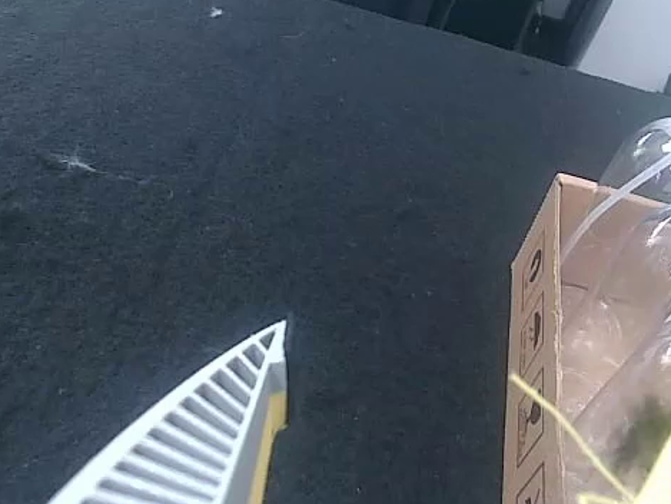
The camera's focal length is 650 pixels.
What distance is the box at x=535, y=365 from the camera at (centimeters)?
21.3 centimeters

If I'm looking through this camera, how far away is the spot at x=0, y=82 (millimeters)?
319 millimeters

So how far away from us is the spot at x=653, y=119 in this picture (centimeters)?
40.0 centimeters

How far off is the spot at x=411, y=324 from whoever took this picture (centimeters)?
25.7 centimeters

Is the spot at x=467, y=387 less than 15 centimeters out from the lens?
No

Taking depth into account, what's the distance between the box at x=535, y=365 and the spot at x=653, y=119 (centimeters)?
26.0 centimeters

